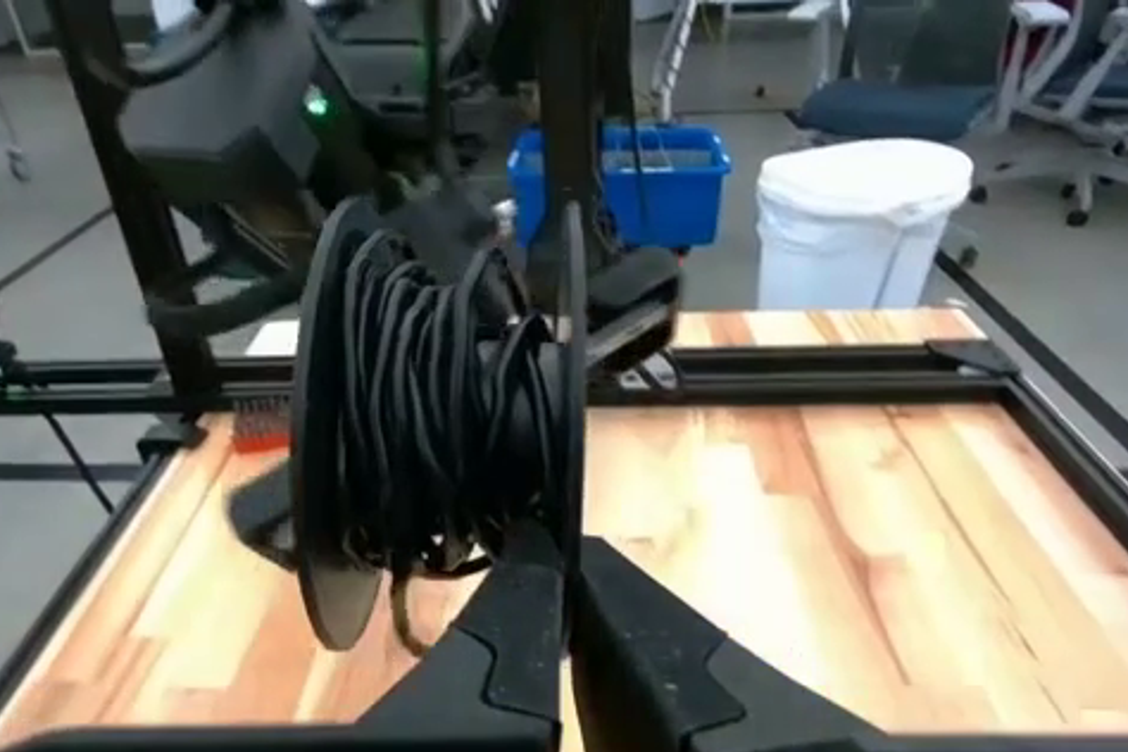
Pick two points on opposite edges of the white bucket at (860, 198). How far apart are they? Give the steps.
Real span ~ 39.0 cm
Edges: (757, 224), (945, 224)
Span in pixels = 945 - 757 = 188 px
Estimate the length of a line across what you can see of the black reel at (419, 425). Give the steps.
Real span ~ 4.5 cm
Edges: (293, 421), (580, 431)
Span in pixels = sqrt((580 - 293)**2 + (431 - 421)**2) = 287 px
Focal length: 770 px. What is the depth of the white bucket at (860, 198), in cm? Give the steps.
Distance from the camera = focal length * real span / span in pixels = 770 * 39.0 / 188 = 159.7 cm
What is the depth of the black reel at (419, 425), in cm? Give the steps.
Distance from the camera = focal length * real span / span in pixels = 770 * 4.5 / 287 = 12.1 cm
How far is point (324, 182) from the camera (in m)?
0.26
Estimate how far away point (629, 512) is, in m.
0.57
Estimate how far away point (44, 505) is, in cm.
184.9
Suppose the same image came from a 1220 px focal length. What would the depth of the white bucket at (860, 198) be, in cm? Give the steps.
Distance from the camera = focal length * real span / span in pixels = 1220 * 39.0 / 188 = 253.1 cm
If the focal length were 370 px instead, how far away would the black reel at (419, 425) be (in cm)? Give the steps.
Distance from the camera = focal length * real span / span in pixels = 370 * 4.5 / 287 = 5.8 cm
